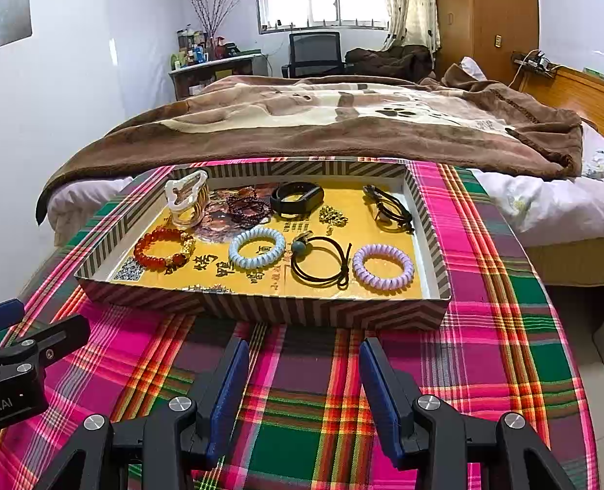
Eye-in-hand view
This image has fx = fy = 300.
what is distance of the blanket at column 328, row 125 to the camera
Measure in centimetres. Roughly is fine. It's about 75 cm away.
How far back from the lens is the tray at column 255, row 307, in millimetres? I'd say 204 mm.
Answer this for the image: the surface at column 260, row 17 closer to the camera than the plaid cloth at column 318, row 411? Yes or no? No
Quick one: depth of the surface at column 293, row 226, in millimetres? The camera is 313 mm from the surface at column 293, row 226.
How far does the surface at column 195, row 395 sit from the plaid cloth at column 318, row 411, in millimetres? The distance is about 111 mm.
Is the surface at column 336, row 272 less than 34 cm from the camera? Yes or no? Yes
